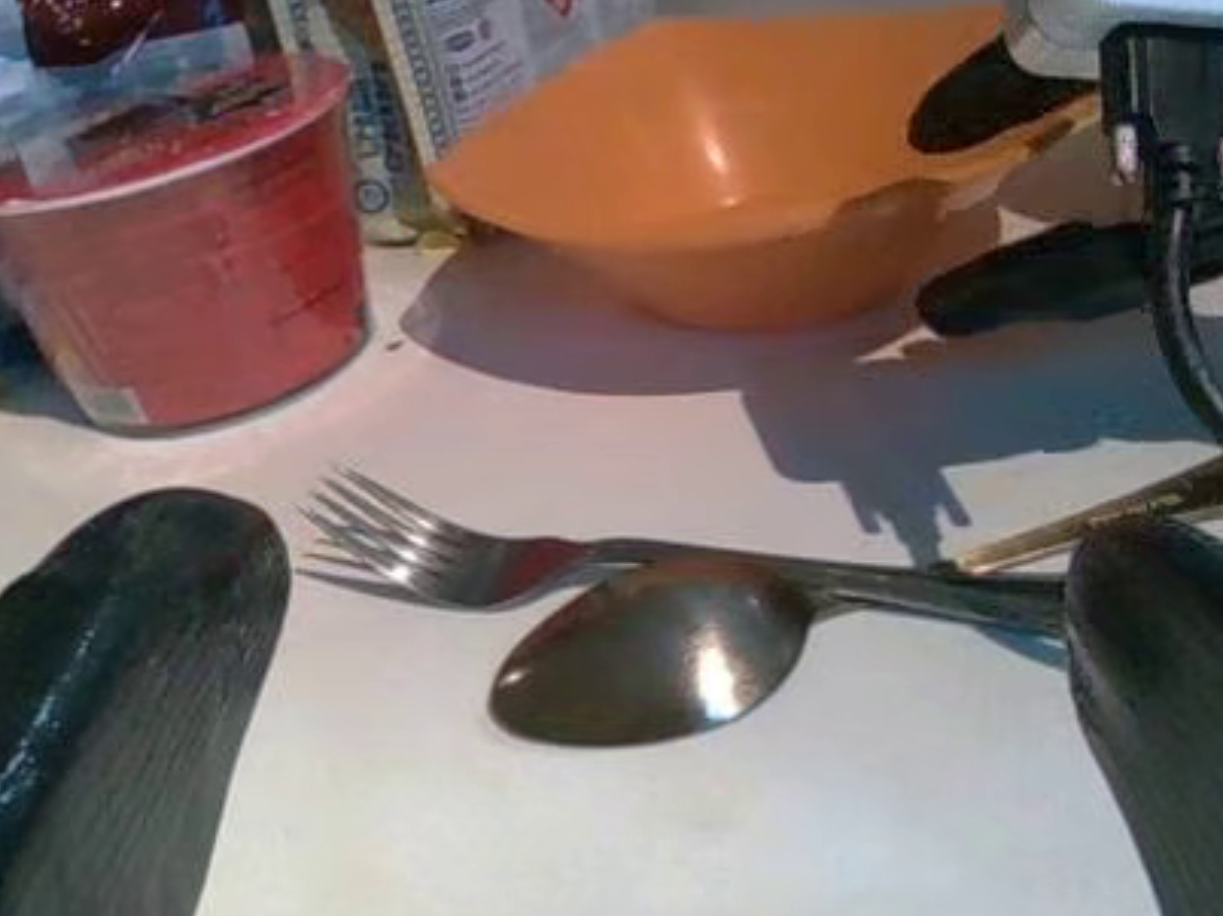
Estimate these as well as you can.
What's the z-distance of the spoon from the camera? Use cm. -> 24.7
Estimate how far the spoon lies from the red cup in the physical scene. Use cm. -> 18.2
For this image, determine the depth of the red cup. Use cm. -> 33.3
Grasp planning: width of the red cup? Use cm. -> 10.3
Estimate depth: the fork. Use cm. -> 29.2
